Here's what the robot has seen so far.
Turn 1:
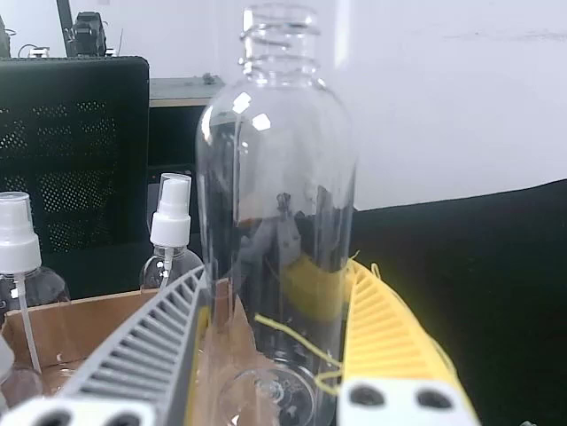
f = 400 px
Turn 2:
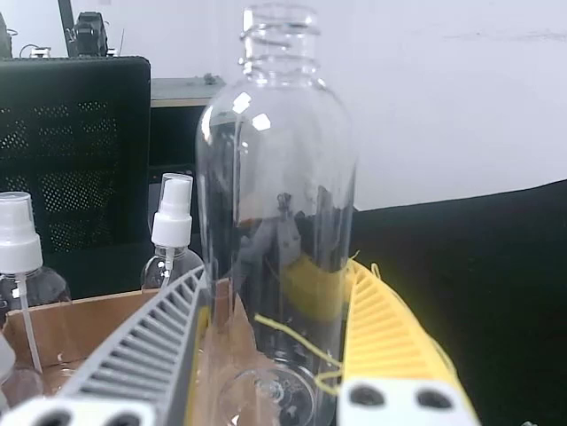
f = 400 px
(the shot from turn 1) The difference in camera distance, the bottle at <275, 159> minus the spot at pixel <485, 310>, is -0.298 metres.
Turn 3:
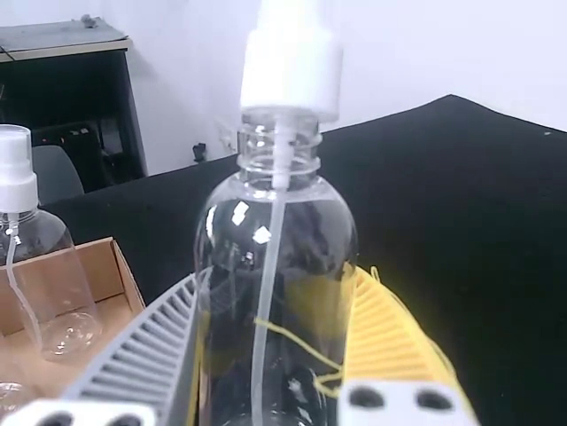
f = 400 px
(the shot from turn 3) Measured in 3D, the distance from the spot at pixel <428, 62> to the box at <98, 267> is 0.670 metres.
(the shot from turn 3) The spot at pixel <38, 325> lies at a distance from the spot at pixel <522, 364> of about 0.311 metres.
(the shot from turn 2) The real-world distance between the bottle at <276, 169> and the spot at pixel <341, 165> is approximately 0.017 metres.
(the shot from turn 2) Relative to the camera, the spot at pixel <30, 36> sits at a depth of 1.528 metres.
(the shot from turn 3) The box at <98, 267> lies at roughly 0.283 metres from the camera.
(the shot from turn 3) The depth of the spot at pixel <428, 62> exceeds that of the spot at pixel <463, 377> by 0.469 metres.
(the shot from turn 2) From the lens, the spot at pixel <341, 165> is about 0.101 metres away.
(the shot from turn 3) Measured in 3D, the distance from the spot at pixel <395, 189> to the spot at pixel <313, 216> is 0.412 metres.
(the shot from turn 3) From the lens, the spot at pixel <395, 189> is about 0.479 metres away.
